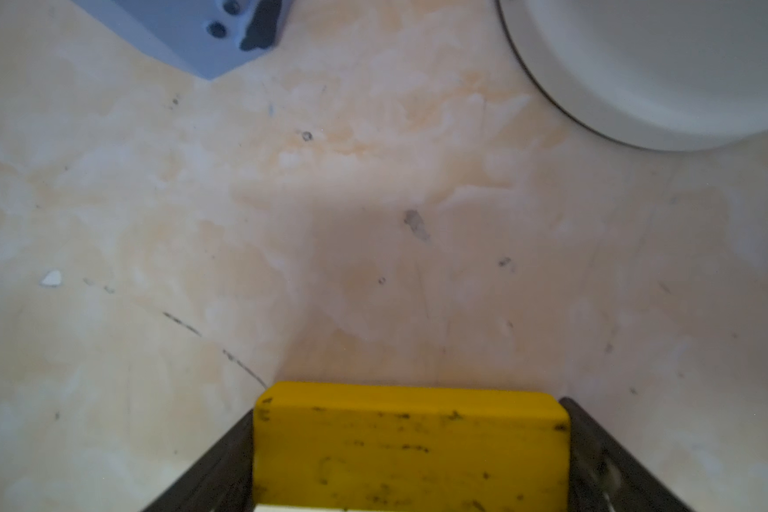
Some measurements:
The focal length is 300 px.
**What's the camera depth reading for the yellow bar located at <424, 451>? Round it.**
The yellow bar located at <424, 451> sits about 8 cm away.

